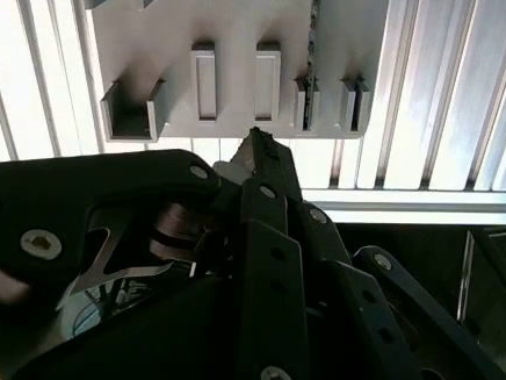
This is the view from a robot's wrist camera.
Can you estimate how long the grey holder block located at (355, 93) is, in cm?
about 4.1 centimetres
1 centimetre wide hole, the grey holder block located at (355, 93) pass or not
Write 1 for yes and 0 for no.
0
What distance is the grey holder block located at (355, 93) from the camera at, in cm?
about 32.8 centimetres
